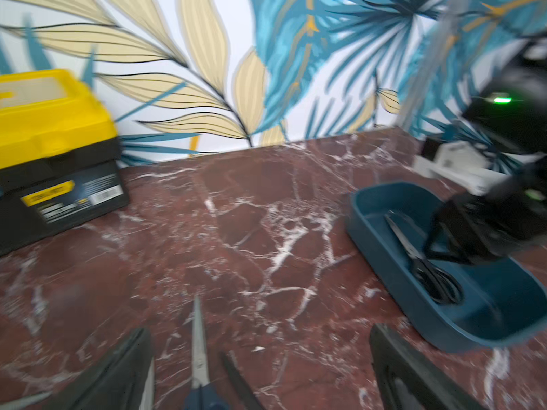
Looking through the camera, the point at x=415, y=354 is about 76 millimeters away.
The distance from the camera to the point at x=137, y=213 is 394 millimeters.
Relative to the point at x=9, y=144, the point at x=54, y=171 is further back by 50 millimeters.
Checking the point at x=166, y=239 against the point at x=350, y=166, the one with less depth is the point at x=166, y=239.
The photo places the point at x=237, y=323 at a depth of 291 millimeters.
